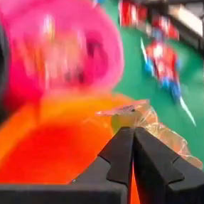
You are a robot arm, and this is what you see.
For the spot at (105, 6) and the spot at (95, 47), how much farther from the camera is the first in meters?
0.187 m

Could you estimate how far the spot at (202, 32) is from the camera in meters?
0.647 m

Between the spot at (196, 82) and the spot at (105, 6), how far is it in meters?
0.272 m

